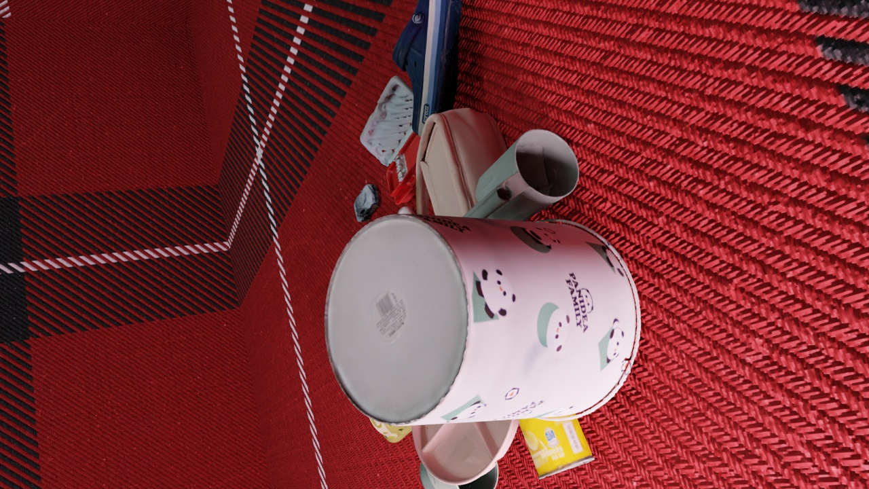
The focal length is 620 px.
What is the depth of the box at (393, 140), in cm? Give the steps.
Edge pixels: (400, 78), (390, 196)
Real span ≈ 19.7 cm
Apparent span = sqrt((400 - 390)^2 + (196 - 78)^2) = 118 px
Depth = focal length * real span / apparent span = 620 * 19.7 / 118 = 103.5 cm
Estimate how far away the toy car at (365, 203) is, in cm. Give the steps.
Edge pixels: (377, 188), (356, 218)
Real span ≈ 7.4 cm
Apparent span = sqrt((377 - 356)^2 + (218 - 188)^2) = 37 px
Depth = focal length * real span / apparent span = 620 * 7.4 / 37 = 124.0 cm
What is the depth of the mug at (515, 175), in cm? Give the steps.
Edge pixels: (468, 217), (553, 132)
Real span ≈ 13.9 cm
Apparent span = sqrt((553 - 468)^2 + (217 - 132)^2) = 120 px
Depth = focal length * real span / apparent span = 620 * 13.9 / 120 = 71.8 cm
